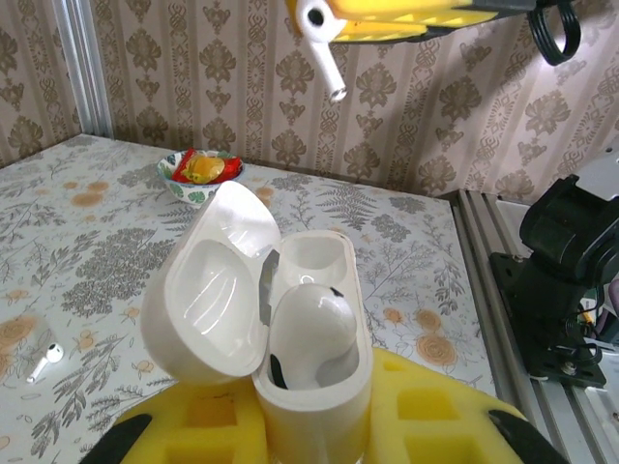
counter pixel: (98, 251)
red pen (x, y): not in view
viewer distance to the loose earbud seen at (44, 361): 12.2 inches
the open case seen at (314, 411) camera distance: 2.2 inches
